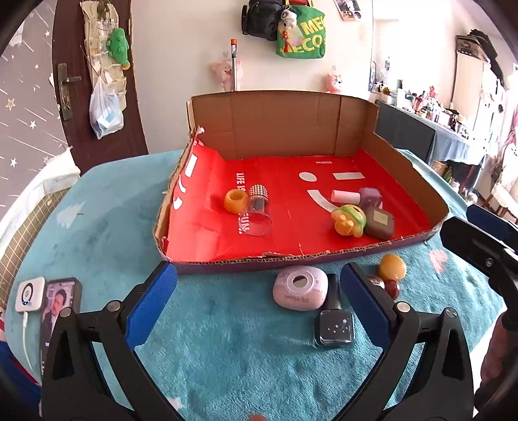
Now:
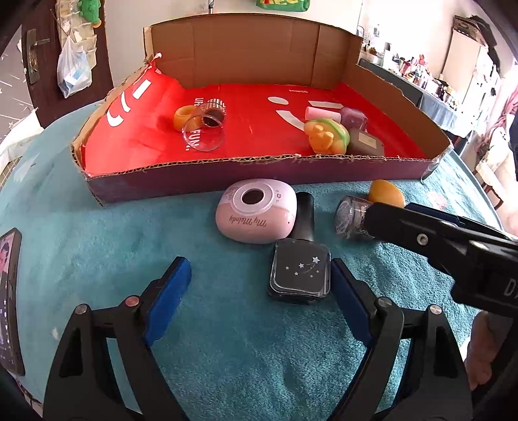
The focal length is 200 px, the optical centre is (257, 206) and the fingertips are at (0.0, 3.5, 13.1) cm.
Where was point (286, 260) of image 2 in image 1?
[327, 324]
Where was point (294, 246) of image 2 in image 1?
[330, 315]
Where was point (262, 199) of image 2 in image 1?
[306, 284]
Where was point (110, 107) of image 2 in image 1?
[173, 193]
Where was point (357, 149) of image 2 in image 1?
[372, 227]
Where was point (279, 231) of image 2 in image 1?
[316, 304]
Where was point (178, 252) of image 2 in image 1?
[243, 314]
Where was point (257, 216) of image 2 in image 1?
[303, 296]
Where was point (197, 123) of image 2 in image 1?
[246, 207]
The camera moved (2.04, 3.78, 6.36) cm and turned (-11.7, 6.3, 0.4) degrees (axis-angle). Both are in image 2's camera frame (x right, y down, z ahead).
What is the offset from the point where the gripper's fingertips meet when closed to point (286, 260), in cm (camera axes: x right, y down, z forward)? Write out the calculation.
Same point in image 1: (327, 324)
Lens distortion: noticeable, but triangulation still works here
Corrected for the turn = (327, 324) rotated by (11.7, -6.3, -0.4) degrees = (299, 271)
Parallax in x = 299 - 286 = 13 px
Pixels from centre = 299 - 257 = 42 px
Depth = (focal length * move right - pixels from centre * move ahead) / parallax = (200 * 2.04 - 42 * 6.36) / 13 = (408 - 267.12) / 13 = 140.88 / 13 = 10.8 cm
Right of the camera = (x - centre x) * depth / focal length = (286 - 257) * 10.8 / 200 = 1.6 cm
Down from the camera = (y - centre y) * depth / focal length = (260 - 206) * 10.8 / 200 = 2.9 cm
From the fingertips = (right, down, depth) - fingertips = (1.6, 2.9, 10.8) - (0.0, 3.5, 13.1) = (1.6, -0.6, -2.3) cm
Between the fingers? maybe
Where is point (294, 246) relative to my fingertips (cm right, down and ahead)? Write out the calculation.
Same point in image 1: (330, 315)
Lens distortion: too large to triangulate
Depth ~ 11.2 cm
Right of the camera = (x - centre x) * depth / focal length = (294 - 257) * 11.2 / 200 = 2.1 cm
Down from the camera = (y - centre y) * depth / focal length = (246 - 206) * 11.2 / 200 = 2.2 cm
From the fingertips = (right, down, depth) - fingertips = (2.1, 2.2, 11.2) - (0.0, 3.5, 13.1) = (2.1, -1.3, -1.9) cm
Between the fingers? maybe
